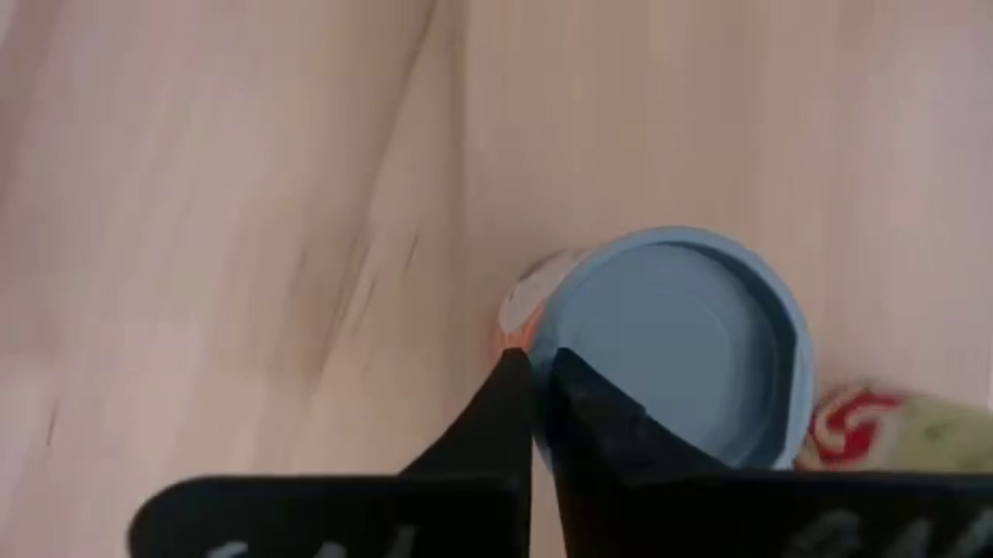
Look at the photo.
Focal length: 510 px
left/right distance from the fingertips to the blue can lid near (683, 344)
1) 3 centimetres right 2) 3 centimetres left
1
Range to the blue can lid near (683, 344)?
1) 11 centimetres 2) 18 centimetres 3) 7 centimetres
1
